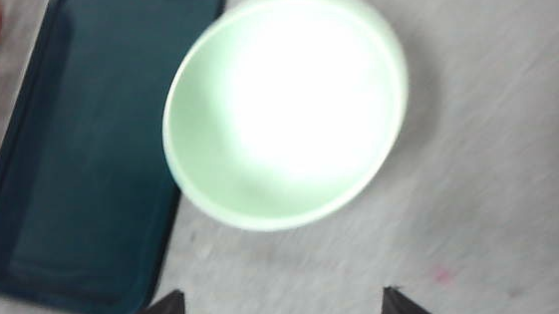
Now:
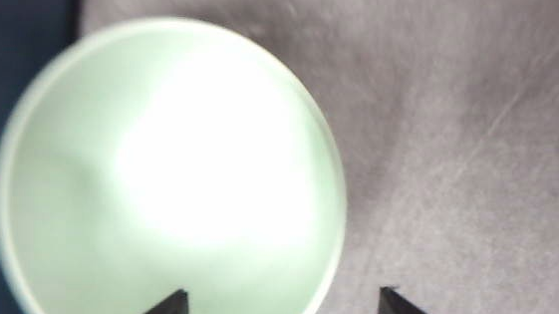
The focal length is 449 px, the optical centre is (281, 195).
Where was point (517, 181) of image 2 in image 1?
[533, 123]
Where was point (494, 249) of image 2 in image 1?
[519, 172]
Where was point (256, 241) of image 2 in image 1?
[331, 172]
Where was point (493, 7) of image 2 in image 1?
[506, 13]
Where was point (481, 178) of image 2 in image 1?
[505, 122]
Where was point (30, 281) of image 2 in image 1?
[177, 162]
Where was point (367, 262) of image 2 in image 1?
[417, 186]
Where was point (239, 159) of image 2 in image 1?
[322, 116]
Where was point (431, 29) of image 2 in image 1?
[463, 28]
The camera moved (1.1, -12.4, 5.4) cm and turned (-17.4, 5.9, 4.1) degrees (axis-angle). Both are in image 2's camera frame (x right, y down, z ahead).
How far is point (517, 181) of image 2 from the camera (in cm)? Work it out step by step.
In image 1: (533, 123)
Lens distortion: small
With the camera's turn undone = (533, 123) rotated by (17.4, -5.9, -4.1) degrees = (487, -39)
Parallax in y = -39 - 181 = -220 px
Pixels from centre = -39 - 195 = -234 px
Depth = (focal length × move down - pixels from centre × move ahead) / parallax = (449 × (-12.4) - (-234) × 5.4) / (-220) = (-5567.6 - (-1263.6)) / (-220) = -4304 / (-220) = 19.6 cm
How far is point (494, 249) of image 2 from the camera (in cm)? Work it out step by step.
In image 1: (519, 172)
Lens distortion: small
With the camera's turn undone = (519, 172) rotated by (17.4, -5.9, -4.1) degrees = (469, 17)
Parallax in y = 17 - 249 = -232 px
Pixels from centre = 17 - 195 = -178 px
Depth = (focal length × move down - pixels from centre × move ahead) / parallax = (449 × (-12.4) - (-178) × 5.4) / (-232) = (-5567.6 - (-961.2)) / (-232) = -4606.4 / (-232) = 19.9 cm
